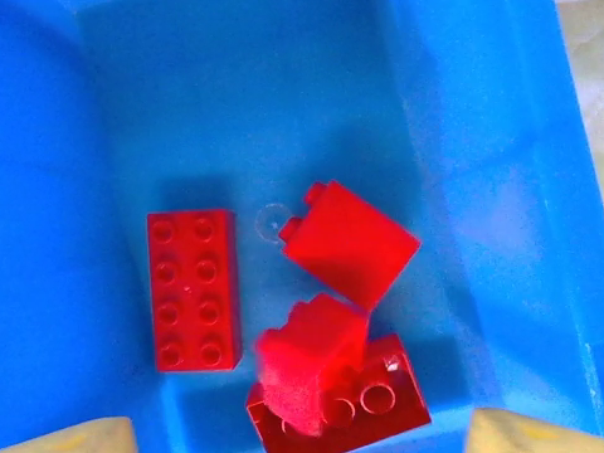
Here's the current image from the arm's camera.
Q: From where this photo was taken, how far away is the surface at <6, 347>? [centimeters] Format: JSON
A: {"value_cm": 12.3}
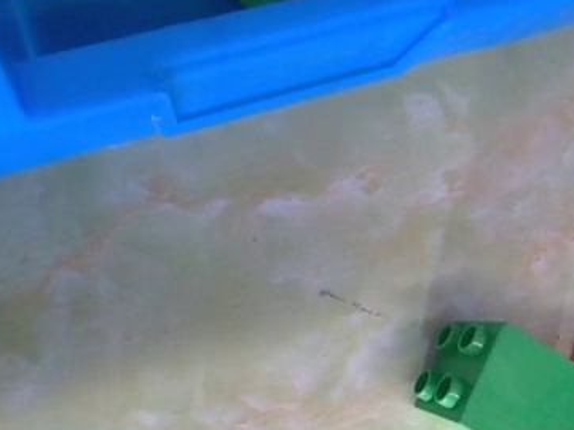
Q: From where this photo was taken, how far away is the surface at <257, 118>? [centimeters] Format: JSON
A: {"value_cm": 20.0}
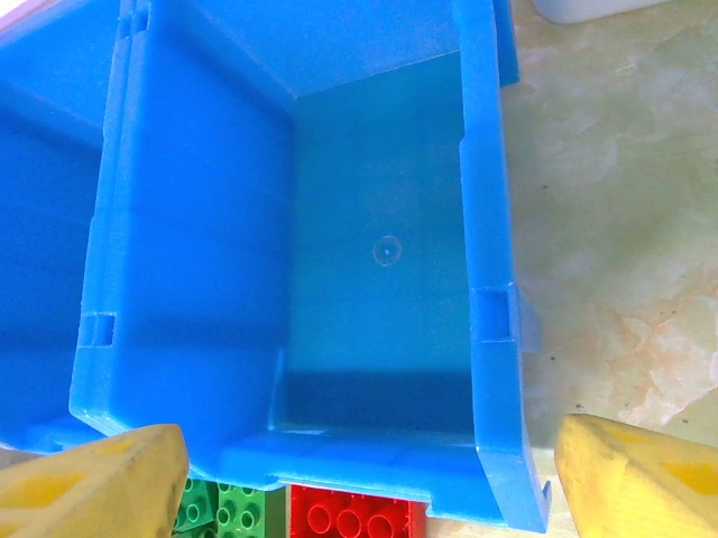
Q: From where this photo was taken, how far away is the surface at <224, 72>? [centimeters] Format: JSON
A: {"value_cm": 22.8}
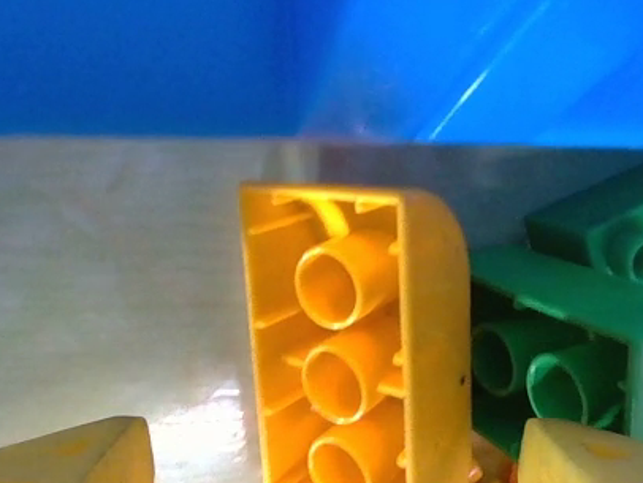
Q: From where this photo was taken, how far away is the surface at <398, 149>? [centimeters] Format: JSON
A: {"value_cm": 11.8}
